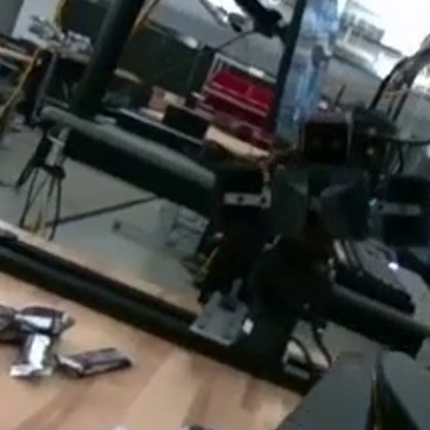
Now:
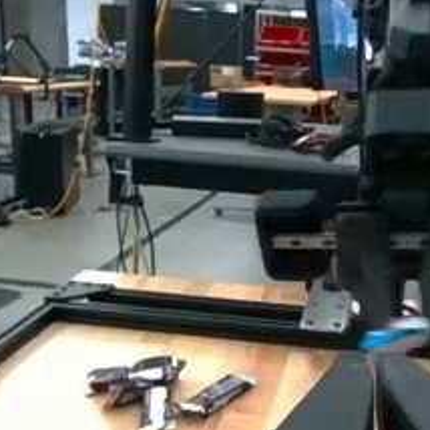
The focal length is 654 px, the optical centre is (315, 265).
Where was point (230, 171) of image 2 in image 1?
[162, 175]
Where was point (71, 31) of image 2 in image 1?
[26, 5]
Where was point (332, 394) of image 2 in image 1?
on the gripper
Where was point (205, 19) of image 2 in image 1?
[163, 43]
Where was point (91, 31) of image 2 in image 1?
[48, 12]
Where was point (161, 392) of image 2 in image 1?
[44, 341]
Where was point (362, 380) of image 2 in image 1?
on the gripper
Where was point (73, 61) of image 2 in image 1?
[18, 33]
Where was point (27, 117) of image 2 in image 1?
out of view
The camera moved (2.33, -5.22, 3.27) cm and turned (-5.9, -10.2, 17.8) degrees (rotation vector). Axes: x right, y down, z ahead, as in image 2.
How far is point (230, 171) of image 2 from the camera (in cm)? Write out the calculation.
Same point in image 1: (162, 175)
Lens distortion: small
Without the rotation = (162, 175) rotated by (5.9, 10.2, -17.8) degrees = (248, 143)
Shift in y = 143 - 171 = -28 px
Pixels from centre = 143 - 265 = -122 px
Depth = (focal length × move down - pixels from centre × move ahead) / shift = (654 × (-5.22) - (-122) × 3.27) / (-28) = (-3413.88 - (-398.94)) / (-28) = -3014.94 / (-28) = 107.7 cm
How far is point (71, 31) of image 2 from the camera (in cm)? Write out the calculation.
Same point in image 1: (26, 5)
Lens distortion: small
Without the rotation = (26, 5) rotated by (5.9, 10.2, -17.8) degrees = (75, 28)
Shift in x = 75 - 71 = 4 px, too small to triangulate
Depth by eye ≈ 485.6 cm
